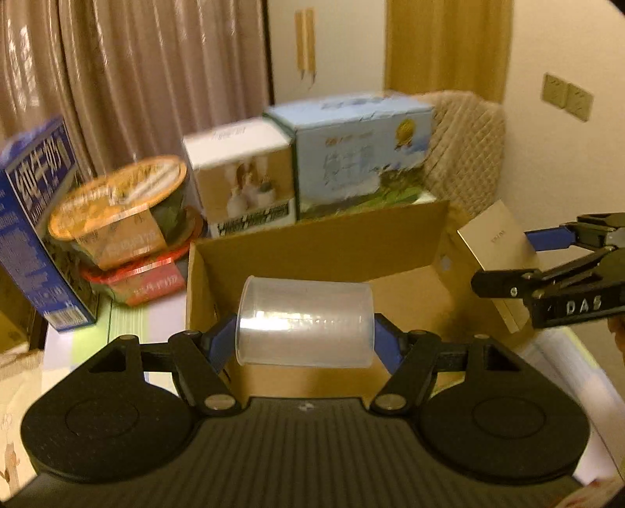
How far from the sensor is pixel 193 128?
115.6 centimetres

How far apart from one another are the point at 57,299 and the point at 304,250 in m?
0.37

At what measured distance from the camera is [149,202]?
0.29m

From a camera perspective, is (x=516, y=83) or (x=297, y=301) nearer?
(x=297, y=301)

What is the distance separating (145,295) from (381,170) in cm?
41.8

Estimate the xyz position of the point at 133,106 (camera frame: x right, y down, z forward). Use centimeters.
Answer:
(-74.6, -61.3, 98.8)

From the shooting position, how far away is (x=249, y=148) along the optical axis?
352 millimetres

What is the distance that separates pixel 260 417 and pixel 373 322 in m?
0.09

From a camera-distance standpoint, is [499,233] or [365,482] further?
[499,233]

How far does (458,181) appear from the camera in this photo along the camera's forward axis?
0.70m

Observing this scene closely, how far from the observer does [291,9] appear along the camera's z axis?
2.442 ft

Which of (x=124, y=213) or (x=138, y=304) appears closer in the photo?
(x=124, y=213)

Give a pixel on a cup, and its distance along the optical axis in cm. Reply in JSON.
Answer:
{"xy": [305, 321], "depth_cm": 14.0}

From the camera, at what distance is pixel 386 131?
414mm

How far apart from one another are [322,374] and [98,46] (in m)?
1.33

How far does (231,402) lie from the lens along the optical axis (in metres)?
0.06

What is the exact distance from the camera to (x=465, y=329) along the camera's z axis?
34.5 centimetres

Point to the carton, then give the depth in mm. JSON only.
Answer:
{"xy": [312, 250], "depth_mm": 348}

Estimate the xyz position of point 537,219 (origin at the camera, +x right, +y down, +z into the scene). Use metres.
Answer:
(0.746, -0.090, 0.714)
